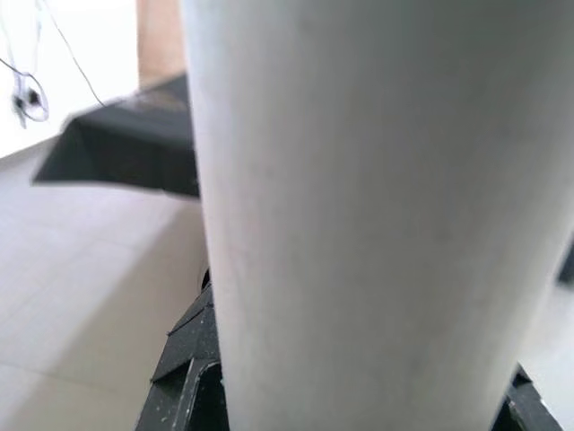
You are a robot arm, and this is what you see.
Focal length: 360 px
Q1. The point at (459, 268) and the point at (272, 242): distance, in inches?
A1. ~1 inch

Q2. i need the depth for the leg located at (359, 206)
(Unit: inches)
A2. 2 inches from the camera.

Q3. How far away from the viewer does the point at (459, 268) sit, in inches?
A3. Around 2 inches.

